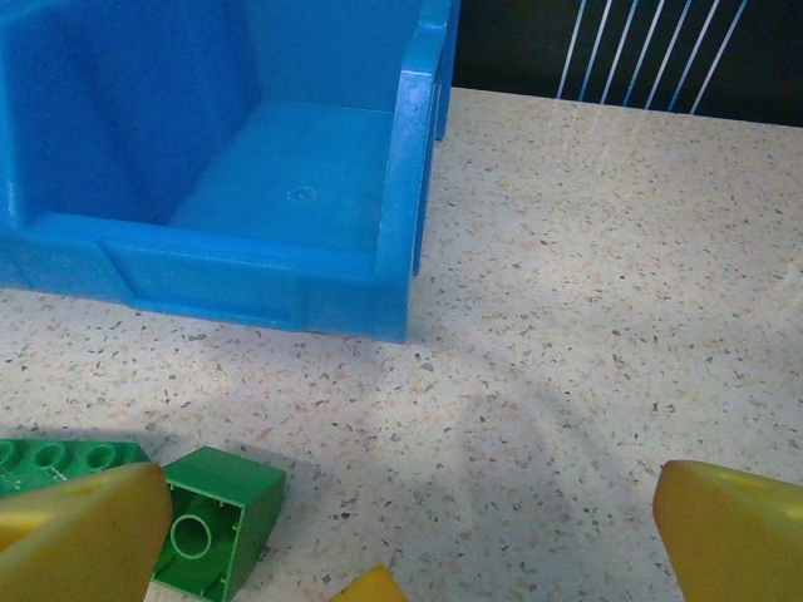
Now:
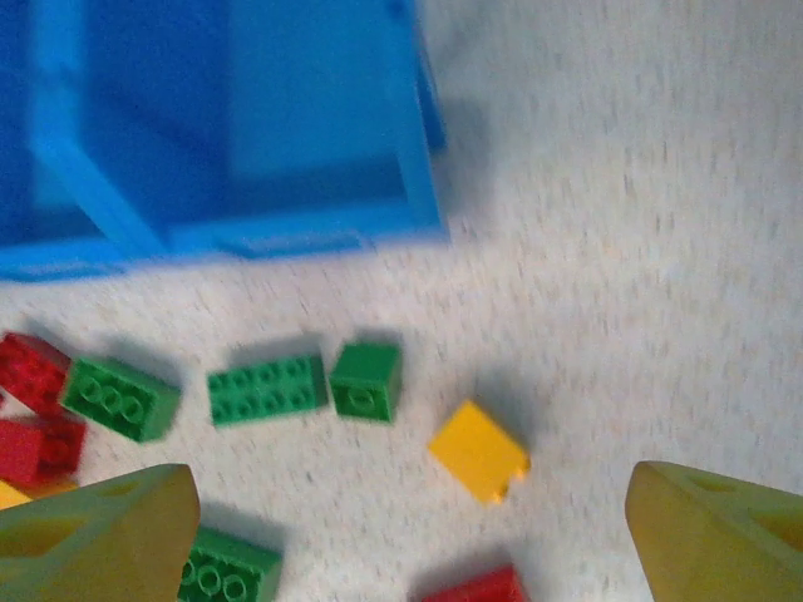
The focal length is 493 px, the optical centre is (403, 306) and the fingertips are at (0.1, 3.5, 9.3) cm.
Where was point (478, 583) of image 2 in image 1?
out of view
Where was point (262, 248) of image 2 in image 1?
[158, 293]
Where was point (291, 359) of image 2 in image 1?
[108, 443]
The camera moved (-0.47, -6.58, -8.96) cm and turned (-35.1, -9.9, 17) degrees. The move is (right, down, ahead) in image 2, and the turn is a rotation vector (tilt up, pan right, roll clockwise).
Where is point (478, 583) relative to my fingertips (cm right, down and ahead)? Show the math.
Same point in image 1: out of view, so can't triangulate
Estimated depth ≈ 24.4 cm
Right of the camera ≈ 3.8 cm
Down from the camera ≈ 13.9 cm
Offset = (right, down, depth) − fingertips = (3.8, 13.9, 24.4) − (0.1, 3.5, 9.3) = (3.7, 10.4, 15.1) cm
Between the fingers? no
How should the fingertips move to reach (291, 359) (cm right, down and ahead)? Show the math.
Same point in image 1: (108, 443)
Lens distortion: small
Without the rotation = (108, 443) rotated by (35.1, 9.9, -17) degrees = (223, 199)
Disparity in y = 199 − 359 = -160 px
Pixels from centre = 199 − 306 = -107 px
Depth = (focal length × move down − pixels from centre × move ahead) ÷ disparity = (493 × (-6.58) − (-107) × (-8.96)) ÷ (-160) = (-3243.94 − 958.72) ÷ (-160) = -4202.66 ÷ (-160) = 26.3 cm
Right of the camera = (x − centre x) × depth ÷ focal length = (291 − 403) × 26.3 ÷ 493 = -6.0 cm
Down from the camera = (y − centre y) × depth ÷ focal length = (359 − 306) × 26.3 ÷ 493 = 2.8 cm
Offset = (right, down, depth) − fingertips = (-6.0, 2.8, 26.3) − (0.1, 3.5, 9.3) = (-6.1, -0.7, 17.0) cm
Between the fingers? no
